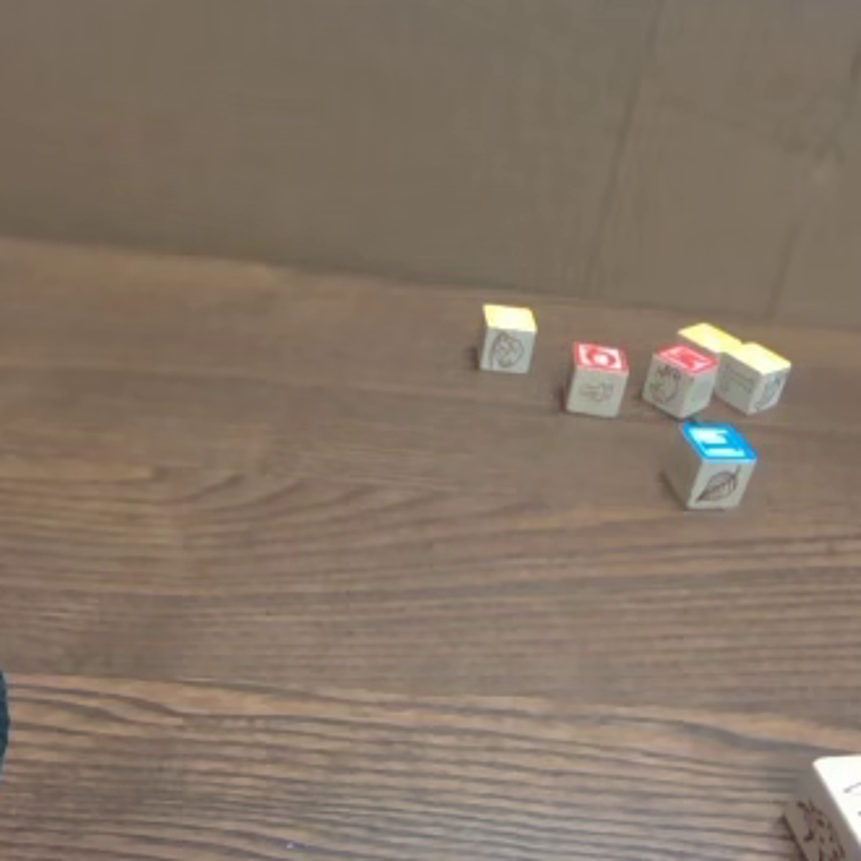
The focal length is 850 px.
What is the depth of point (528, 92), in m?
0.56
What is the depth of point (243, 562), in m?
0.34
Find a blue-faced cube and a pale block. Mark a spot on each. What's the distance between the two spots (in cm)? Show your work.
Blue-faced cube: pixel (708, 468), depth ≈ 40.8 cm
Pale block: pixel (598, 361), depth ≈ 47.7 cm
Offset across the image ≈ 6.7 cm
Depth offset = 47.7 - 40.8 = 6.9 cm
Distance = sqrt(offset across the image^2 + depth offset^2) = sqrt(6.7^2 + 6.9^2) = 9.6 cm
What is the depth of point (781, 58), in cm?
55.4
